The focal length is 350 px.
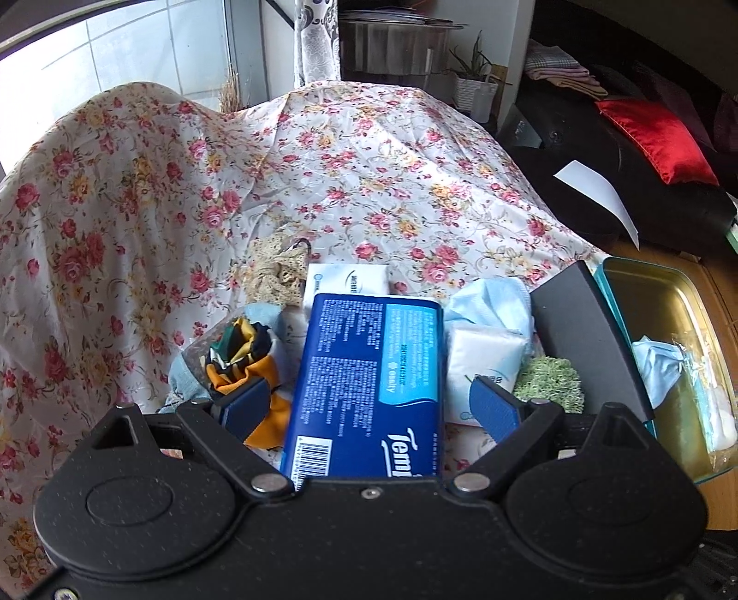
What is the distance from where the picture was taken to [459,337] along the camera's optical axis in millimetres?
224

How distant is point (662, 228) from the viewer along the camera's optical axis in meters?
0.87

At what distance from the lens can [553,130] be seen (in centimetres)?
77.5

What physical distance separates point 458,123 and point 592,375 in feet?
1.70

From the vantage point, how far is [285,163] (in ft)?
1.50

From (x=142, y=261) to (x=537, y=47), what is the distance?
4.791ft

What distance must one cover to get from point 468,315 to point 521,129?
3.019ft

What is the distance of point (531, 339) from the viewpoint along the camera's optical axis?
25.2 centimetres

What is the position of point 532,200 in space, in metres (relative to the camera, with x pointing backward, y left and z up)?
(-0.457, -0.237, 0.150)

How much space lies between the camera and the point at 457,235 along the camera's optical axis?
1.235 ft

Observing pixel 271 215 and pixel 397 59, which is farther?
pixel 397 59

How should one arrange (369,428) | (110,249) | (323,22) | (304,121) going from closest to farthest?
(369,428) → (110,249) → (304,121) → (323,22)

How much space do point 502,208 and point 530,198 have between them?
0.340 feet

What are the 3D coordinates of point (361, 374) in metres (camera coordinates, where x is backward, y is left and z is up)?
(-0.209, 0.007, -0.045)

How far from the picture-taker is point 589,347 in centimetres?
24.5

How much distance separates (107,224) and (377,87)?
1.777ft

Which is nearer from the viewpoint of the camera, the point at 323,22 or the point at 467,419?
the point at 467,419

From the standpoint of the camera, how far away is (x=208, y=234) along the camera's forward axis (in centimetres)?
34.0

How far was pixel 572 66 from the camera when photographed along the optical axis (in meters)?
0.86

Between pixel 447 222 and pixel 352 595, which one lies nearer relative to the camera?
pixel 352 595

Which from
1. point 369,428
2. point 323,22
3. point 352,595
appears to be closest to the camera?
point 352,595

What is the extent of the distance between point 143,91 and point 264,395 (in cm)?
41.4

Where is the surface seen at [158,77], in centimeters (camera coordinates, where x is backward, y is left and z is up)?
(-90.0, 79.8, 83.9)
